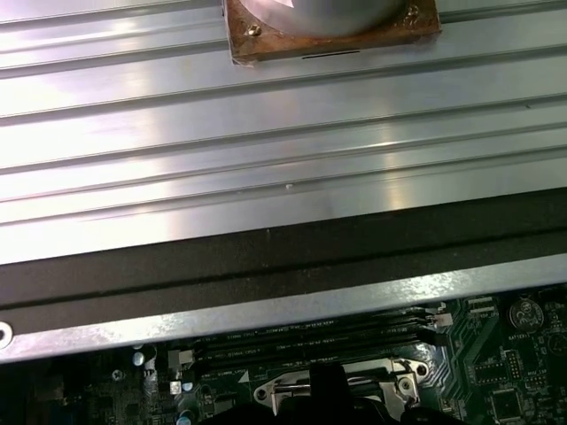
the surface at (474, 405) distance from lens ... 7.9 inches
spatial distance the surface at (199, 25) to the surface at (474, 405) ... 12.7 inches
the surface at (182, 215) distance from the surface at (352, 167) ... 5.0 inches
depth of the surface at (199, 25) ... 10.7 inches
camera depth of the surface at (182, 215) ... 9.9 inches
farther from viewpoint the surface at (352, 167) vs the surface at (203, 386) ... the surface at (352, 167)
dist the surface at (105, 219) to the surface at (191, 180) ... 2.7 inches
